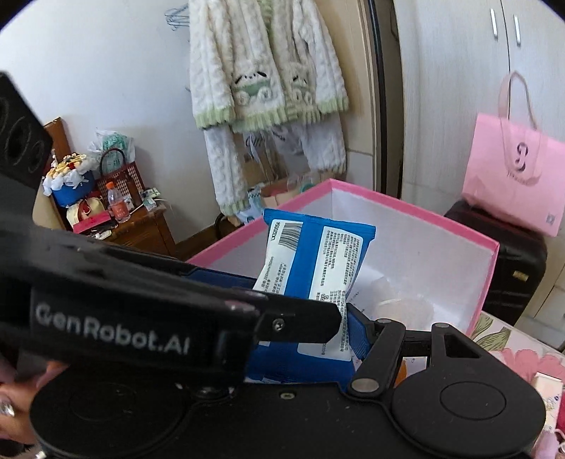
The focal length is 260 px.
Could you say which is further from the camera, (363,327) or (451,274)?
(451,274)

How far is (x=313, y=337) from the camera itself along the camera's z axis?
9.6 centimetres

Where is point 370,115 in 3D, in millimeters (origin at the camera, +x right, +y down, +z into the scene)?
(333, -530, 907)

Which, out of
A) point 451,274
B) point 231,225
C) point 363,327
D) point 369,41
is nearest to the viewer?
point 363,327

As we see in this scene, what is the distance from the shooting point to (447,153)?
2.244 feet

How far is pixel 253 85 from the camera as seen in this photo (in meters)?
0.694

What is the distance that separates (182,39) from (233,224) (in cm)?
113.7

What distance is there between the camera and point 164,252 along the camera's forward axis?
1041mm

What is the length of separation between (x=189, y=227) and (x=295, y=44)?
1115mm

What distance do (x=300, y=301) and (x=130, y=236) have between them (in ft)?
3.410

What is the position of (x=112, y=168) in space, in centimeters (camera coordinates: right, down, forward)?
(-78.5, -36.7, 95.9)

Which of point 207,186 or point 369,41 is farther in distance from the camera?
point 207,186

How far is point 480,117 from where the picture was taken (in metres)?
0.506

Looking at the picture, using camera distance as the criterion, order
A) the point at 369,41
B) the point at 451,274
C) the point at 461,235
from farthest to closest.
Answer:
the point at 369,41
the point at 451,274
the point at 461,235

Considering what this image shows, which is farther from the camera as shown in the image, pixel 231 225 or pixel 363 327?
pixel 231 225

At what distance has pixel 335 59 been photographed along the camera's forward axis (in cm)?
75.2

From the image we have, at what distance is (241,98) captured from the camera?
71.2cm

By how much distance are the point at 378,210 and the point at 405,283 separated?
0.093 m

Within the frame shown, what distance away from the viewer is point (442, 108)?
2.012 ft

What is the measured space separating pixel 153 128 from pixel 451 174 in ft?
4.307

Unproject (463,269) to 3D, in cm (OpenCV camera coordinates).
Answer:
(17.3, 1.9, 21.5)

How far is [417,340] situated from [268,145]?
1.442 m

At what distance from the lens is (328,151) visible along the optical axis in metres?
1.051
